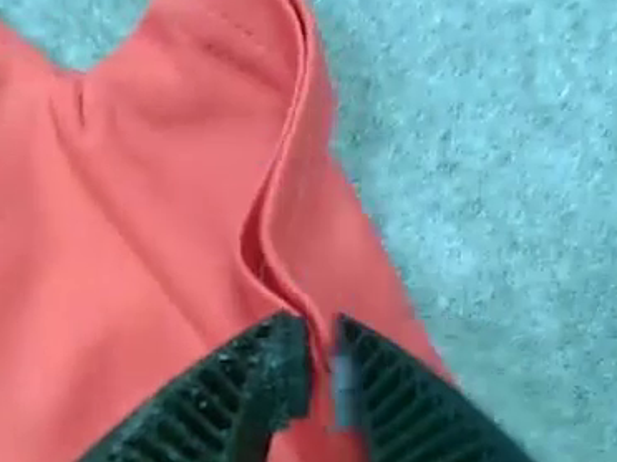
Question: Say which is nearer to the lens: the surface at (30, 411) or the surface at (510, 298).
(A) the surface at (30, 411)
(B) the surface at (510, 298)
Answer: (A) the surface at (30, 411)

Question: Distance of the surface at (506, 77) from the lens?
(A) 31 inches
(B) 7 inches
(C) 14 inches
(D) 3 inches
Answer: (B) 7 inches

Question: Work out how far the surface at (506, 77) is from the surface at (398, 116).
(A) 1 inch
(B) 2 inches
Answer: (A) 1 inch

